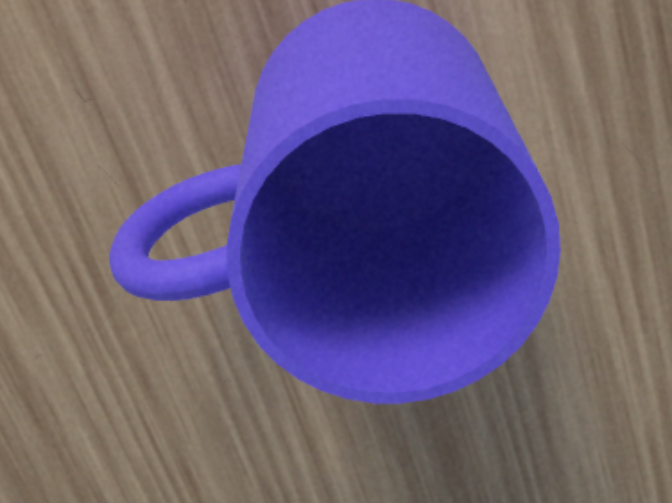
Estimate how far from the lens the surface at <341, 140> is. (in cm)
The camera is 33.6 cm from the surface at <341, 140>.
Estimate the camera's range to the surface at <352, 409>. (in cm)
That's 37.9 cm.
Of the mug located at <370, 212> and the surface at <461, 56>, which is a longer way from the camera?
That's the mug located at <370, 212>.
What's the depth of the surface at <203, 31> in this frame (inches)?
About 12.8 in from the camera.
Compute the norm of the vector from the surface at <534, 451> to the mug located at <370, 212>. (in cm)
About 11.0 cm apart.
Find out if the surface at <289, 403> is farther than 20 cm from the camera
Yes
